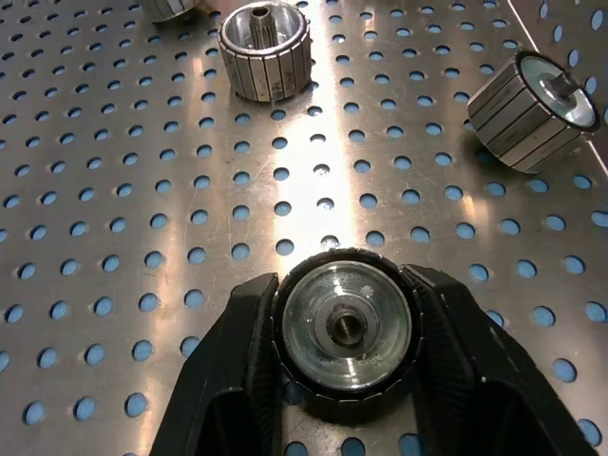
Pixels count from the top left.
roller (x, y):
348,326
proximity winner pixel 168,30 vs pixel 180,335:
pixel 180,335
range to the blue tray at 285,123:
not in frame
